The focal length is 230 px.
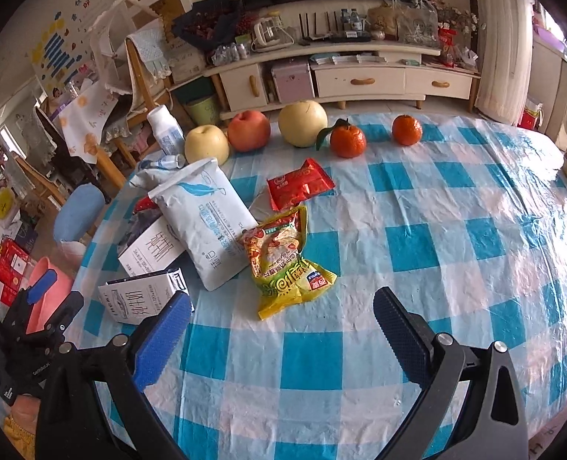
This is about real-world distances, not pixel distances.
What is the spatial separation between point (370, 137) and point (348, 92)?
1.047 metres

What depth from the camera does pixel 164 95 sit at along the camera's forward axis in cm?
118.0

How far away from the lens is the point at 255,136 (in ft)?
1.174

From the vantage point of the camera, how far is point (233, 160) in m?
0.386

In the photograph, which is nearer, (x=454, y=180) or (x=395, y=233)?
(x=395, y=233)

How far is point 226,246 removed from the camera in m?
0.246

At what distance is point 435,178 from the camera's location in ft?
0.875

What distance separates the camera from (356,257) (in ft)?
0.765

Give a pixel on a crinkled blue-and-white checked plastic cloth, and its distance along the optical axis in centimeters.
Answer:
[434, 216], 23.6 centimeters

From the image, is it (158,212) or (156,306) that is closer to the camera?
(156,306)

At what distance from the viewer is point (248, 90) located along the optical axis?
117.7 centimetres

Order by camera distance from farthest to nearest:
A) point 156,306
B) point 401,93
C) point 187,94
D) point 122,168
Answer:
point 122,168 → point 187,94 → point 401,93 → point 156,306

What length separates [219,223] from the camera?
24.6cm

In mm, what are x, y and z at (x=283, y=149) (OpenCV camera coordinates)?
(0, -136, 370)

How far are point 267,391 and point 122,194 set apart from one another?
491 mm

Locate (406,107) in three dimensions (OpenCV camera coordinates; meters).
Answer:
(0.797, -0.791, 1.161)

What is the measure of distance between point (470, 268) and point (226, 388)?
0.937 feet

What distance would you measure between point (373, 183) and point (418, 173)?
0.074 meters
